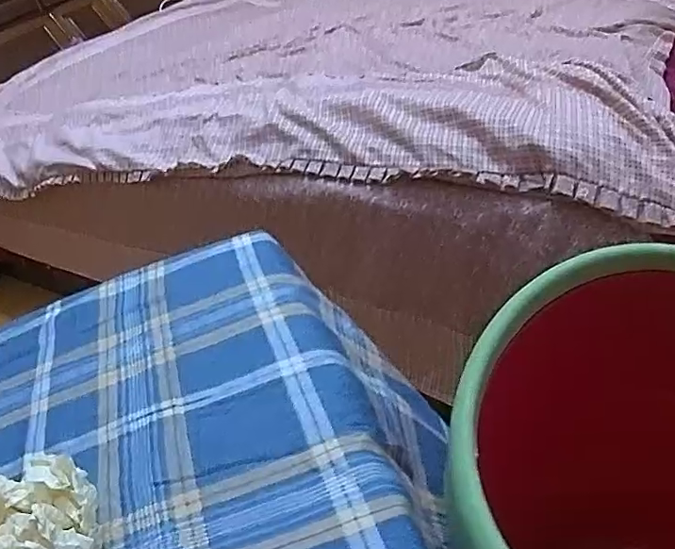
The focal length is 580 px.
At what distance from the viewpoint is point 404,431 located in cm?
31.9

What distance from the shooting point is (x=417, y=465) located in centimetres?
30.5

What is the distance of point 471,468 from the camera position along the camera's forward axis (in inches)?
8.29

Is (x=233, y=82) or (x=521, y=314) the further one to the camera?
(x=233, y=82)

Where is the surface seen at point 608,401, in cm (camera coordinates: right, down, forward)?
(16.9, 6.5, 32.3)

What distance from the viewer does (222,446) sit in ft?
0.858

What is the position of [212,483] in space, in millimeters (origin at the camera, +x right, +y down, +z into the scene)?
(-55, 93, 243)

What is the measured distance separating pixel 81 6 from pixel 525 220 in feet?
7.436

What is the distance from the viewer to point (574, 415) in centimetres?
32.3

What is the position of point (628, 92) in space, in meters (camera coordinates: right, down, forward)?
(0.380, -0.254, 0.660)

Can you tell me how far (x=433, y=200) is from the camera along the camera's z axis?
692 mm

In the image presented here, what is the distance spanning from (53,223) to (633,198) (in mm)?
1185

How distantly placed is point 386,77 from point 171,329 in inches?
28.72

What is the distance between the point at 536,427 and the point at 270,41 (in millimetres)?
1438

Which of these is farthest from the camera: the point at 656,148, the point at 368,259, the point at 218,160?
the point at 218,160

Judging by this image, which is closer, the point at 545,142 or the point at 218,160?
the point at 545,142

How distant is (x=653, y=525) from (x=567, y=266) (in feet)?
0.744

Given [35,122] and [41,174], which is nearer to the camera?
[41,174]

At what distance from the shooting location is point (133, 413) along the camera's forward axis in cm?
29.0

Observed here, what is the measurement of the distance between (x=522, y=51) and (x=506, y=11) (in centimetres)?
48.3

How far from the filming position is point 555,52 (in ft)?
3.047

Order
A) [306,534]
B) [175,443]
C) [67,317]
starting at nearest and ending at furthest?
[306,534] → [175,443] → [67,317]

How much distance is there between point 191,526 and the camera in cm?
22.5
